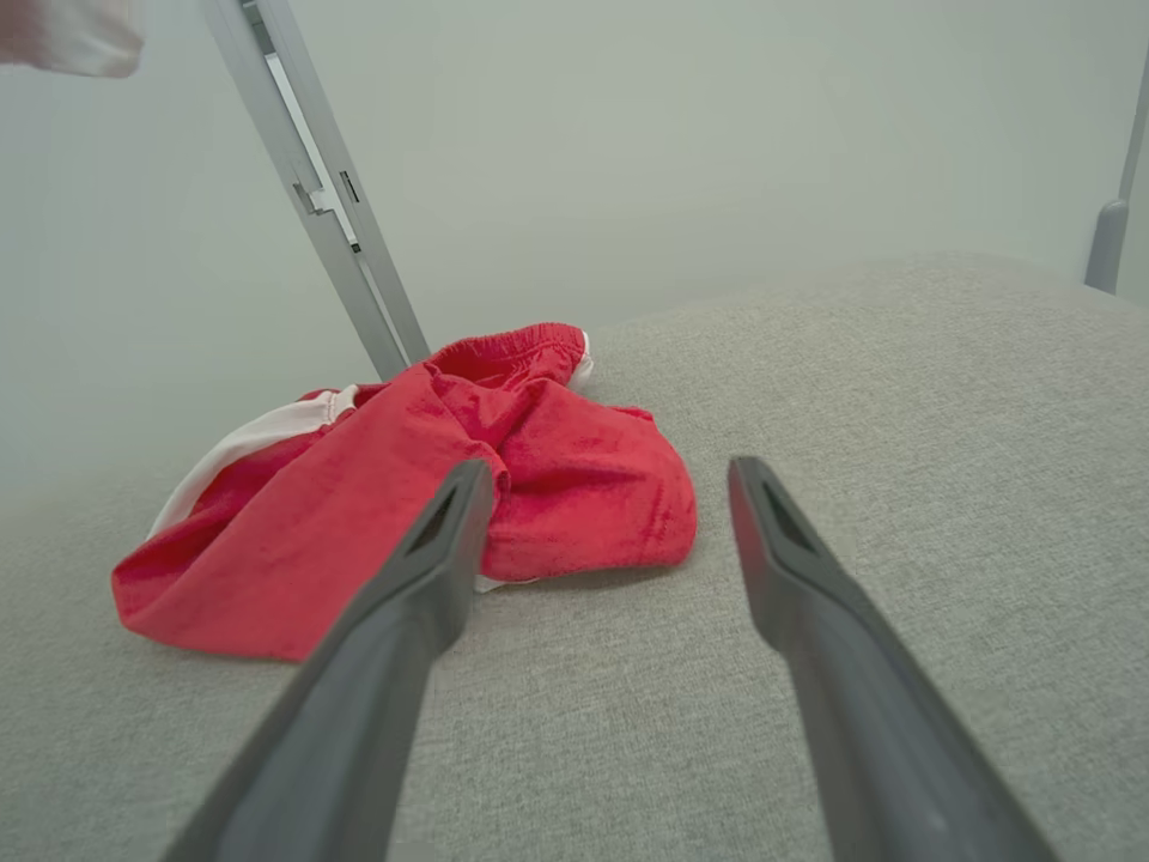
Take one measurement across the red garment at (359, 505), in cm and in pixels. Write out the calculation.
True size ≈ 25.3 cm
Edges: (116, 567), (656, 430)
Size in the image = sqrt((656 - 116)^2 + (567 - 430)^2) = 557 px
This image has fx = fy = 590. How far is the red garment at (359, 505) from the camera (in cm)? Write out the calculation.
Depth = focal length * true size / size in the image = 590 * 25.3 / 557 = 26.8 cm
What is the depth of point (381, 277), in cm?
71.9
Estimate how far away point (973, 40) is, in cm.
64.2
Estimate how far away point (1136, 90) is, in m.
0.68
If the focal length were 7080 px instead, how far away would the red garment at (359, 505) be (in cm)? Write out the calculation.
Depth = focal length * true size / size in the image = 7080 * 25.3 / 557 = 321.6 cm
